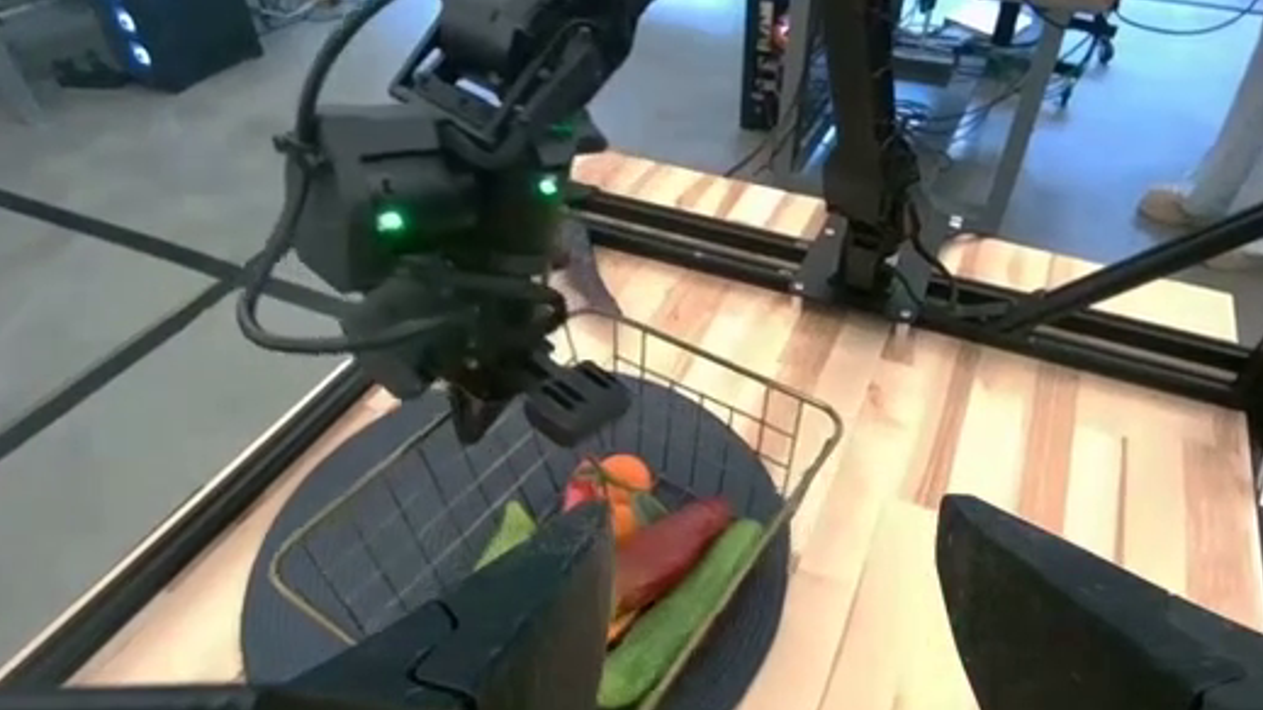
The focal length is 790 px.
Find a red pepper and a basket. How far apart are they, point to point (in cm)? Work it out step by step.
Red pepper: at (658, 558), depth ≈ 52.6 cm
Basket: at (378, 558), depth ≈ 56.9 cm
Offset in the image plane ≈ 20.5 cm
Depth offset = 56.9 - 52.6 = 4.3 cm
Total distance = √(offset in the image plane² + depth offset²) = √(20.5² + 4.3²) = 20.9 cm
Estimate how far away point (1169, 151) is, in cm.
285.0
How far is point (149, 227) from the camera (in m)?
2.362
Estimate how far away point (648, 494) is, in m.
0.585
